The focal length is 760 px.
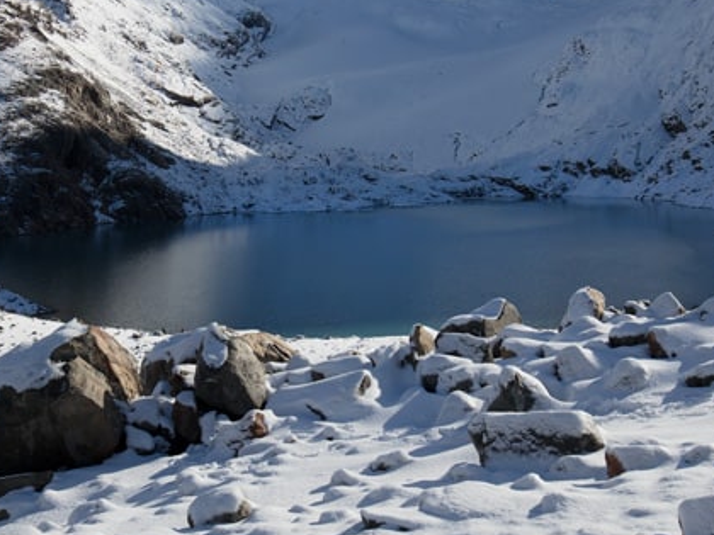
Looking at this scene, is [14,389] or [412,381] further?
[412,381]

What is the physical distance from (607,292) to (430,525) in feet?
108

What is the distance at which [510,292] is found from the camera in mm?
39013

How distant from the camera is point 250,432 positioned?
11.7 metres

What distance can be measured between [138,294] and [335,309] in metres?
12.3

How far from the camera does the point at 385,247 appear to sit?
6055cm

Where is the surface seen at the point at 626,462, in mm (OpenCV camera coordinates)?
(2654, 1919, 8220)

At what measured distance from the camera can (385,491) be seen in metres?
8.47

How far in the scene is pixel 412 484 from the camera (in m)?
8.69

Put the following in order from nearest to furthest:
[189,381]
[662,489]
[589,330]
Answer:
1. [662,489]
2. [189,381]
3. [589,330]

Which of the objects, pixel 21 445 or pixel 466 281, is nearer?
pixel 21 445

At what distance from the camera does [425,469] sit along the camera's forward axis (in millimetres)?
9297

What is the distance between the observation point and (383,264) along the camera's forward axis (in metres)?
51.5

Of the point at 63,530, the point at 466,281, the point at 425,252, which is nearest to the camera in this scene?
the point at 63,530

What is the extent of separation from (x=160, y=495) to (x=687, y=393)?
7471 mm

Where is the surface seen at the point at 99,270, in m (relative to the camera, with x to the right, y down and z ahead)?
(-17.70, 0.15, 50.86)

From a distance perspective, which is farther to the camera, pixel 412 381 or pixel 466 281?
pixel 466 281

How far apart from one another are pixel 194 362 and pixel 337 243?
50764 millimetres

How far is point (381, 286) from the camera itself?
43.1m

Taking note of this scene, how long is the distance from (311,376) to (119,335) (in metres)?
12.7

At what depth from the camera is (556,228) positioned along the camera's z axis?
68372mm

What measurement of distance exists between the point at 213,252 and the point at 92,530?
52230 millimetres

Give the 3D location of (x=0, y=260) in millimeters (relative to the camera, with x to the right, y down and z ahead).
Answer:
(-27491, -570, 56502)
